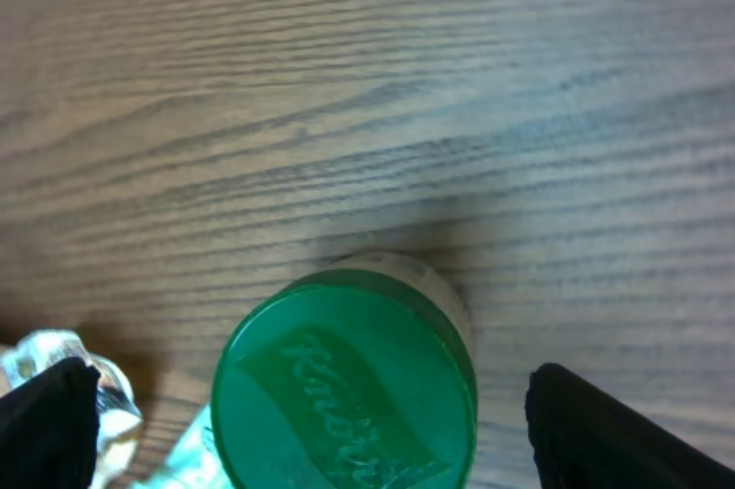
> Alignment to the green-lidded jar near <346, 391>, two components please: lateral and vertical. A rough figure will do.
Right 1cm, then down 2cm.
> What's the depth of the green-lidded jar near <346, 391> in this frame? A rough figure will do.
12cm.
